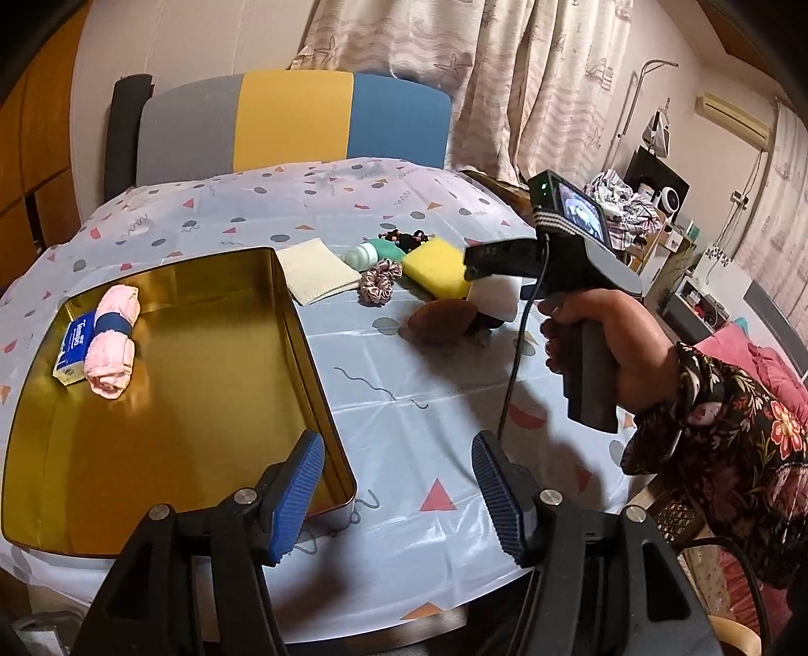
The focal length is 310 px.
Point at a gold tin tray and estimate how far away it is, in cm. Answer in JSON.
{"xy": [220, 399], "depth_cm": 21.7}
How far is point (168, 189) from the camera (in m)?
0.559
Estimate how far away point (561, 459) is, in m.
0.239
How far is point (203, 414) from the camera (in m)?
0.204
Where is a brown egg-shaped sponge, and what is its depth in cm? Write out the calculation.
Location: (442, 322)
Opposite edges: (422, 339), (462, 299)
Size in the image = √((462 - 422)² + (339 - 299)²) = 57 px
Physical size ≈ 5.8 cm
Distance from the camera = focal length × physical size / size in the image = 310 × 5.8 / 57 = 31.5 cm
